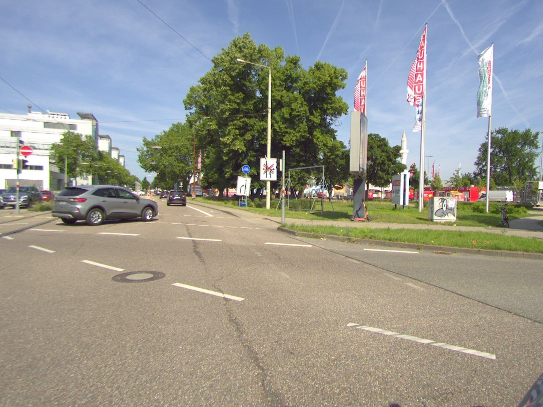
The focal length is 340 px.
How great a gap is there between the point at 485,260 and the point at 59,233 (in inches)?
499

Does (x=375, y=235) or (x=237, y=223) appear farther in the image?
(x=237, y=223)

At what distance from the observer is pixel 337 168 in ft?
165

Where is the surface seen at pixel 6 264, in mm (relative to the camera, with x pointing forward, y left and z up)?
(6836, 5136, -1129)

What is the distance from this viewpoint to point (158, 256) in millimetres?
7837

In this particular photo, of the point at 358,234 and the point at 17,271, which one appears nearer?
the point at 17,271

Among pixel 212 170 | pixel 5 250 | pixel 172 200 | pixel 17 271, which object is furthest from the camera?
pixel 212 170

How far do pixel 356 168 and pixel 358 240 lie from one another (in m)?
5.97

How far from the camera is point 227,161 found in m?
46.9

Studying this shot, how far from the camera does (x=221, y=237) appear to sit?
1114 cm

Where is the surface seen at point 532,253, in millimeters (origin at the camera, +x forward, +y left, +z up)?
(8556, -6882, -1273)

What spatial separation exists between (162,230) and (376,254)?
791cm

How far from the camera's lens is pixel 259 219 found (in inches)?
725

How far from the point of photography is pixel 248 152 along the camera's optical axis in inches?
1800

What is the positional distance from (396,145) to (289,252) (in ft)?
119

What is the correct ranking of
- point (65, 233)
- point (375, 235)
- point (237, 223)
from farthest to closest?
point (237, 223) > point (65, 233) > point (375, 235)

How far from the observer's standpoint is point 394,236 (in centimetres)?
1048

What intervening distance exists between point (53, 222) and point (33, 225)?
1.38 metres

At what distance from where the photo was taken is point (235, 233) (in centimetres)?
1243

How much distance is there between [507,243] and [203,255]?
8356 mm

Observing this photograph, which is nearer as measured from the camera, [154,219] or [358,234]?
[358,234]

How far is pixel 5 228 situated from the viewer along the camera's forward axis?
1265 cm

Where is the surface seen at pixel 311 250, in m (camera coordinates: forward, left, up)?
(8.89, -1.08, -1.20)
